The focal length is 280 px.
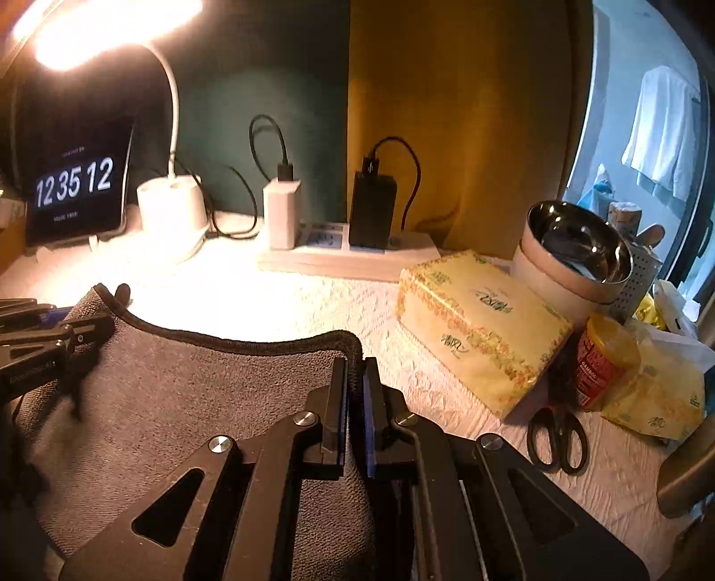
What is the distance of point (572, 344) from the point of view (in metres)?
0.169

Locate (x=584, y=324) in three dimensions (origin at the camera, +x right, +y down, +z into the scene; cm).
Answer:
(18.5, 2.7, 16.3)

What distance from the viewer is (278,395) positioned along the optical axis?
0.473 feet

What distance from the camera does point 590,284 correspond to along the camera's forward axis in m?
0.154

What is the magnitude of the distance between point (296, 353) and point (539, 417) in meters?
0.179

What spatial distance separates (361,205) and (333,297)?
87 millimetres

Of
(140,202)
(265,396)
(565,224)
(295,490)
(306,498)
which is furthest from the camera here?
(140,202)

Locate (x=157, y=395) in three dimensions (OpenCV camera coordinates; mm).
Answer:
(-123, 65, 130)

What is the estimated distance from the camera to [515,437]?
142 millimetres

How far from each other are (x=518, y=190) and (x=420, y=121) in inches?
5.07

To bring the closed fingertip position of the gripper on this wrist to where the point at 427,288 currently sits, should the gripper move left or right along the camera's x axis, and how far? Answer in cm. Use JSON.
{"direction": "right", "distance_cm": 4.9}

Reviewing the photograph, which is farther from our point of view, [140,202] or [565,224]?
[140,202]

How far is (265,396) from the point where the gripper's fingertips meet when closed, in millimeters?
59

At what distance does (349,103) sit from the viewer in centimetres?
24.6

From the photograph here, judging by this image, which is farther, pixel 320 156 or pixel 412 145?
pixel 320 156

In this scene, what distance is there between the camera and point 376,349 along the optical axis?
20.0cm

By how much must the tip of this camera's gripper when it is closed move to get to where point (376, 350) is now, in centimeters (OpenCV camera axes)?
(1.5, 0.7, 7.0)

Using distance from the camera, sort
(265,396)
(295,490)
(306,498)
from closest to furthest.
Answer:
(295,490), (306,498), (265,396)

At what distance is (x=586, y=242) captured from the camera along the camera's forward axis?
196 millimetres

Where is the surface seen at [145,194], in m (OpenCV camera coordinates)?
(-0.250, -0.115, 0.241)

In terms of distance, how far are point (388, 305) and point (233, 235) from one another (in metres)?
0.205

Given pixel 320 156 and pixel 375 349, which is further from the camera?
pixel 320 156

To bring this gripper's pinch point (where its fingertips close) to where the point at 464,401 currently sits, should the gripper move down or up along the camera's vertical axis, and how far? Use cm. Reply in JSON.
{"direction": "down", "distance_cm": 3.9}

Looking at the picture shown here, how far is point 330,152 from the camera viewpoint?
28.1 cm

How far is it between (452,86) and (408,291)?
208mm

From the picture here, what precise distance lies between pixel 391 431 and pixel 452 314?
0.112 meters

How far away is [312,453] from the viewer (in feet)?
0.213
